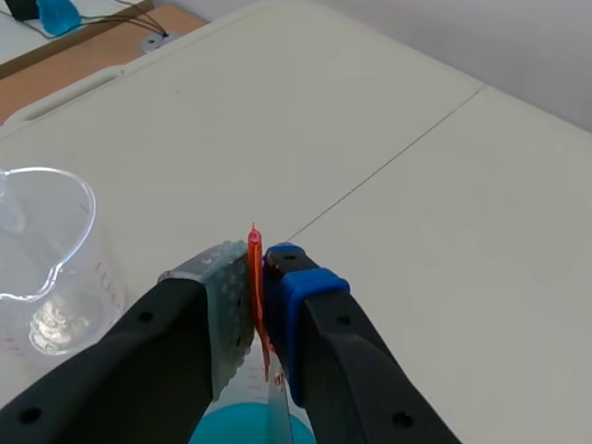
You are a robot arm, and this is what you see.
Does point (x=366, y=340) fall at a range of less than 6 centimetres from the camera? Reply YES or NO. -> NO
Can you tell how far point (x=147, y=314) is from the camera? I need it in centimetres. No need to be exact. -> 9 centimetres
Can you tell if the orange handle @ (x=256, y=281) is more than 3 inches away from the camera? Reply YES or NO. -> YES
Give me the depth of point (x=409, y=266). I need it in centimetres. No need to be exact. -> 34 centimetres
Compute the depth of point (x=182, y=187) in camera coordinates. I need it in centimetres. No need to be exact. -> 40 centimetres
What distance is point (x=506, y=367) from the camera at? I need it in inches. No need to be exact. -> 11 inches
